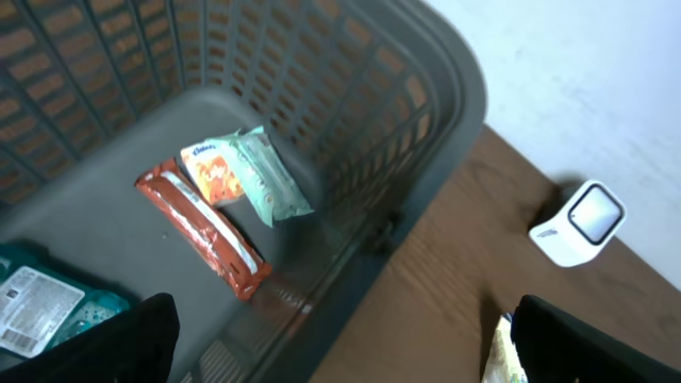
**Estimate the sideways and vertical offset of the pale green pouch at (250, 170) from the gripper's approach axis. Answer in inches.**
The sideways and vertical offset from the gripper's axis to the pale green pouch at (250, 170) is 4.1 in to the left and 3.1 in down.

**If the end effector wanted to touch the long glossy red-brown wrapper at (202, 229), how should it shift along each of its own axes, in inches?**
The TCP reaches the long glossy red-brown wrapper at (202, 229) after a tool-frame translation of 5.9 in to the left, 5.0 in down and 9.5 in forward.

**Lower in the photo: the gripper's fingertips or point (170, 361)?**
In the photo, point (170, 361) appears lower than the gripper's fingertips.

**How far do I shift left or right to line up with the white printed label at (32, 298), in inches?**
About 10.1 in to the left, I think.

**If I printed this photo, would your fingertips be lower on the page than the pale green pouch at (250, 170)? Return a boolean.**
True.

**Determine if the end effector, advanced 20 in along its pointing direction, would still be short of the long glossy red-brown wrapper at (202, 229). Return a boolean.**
false

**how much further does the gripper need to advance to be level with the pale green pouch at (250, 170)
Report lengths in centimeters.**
The pale green pouch at (250, 170) is 29.1 cm ahead.

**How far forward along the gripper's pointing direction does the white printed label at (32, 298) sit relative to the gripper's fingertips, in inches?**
Estimated 5.7 in.

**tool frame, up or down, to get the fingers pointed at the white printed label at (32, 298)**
In the tool frame, the vertical direction toward the white printed label at (32, 298) is down.

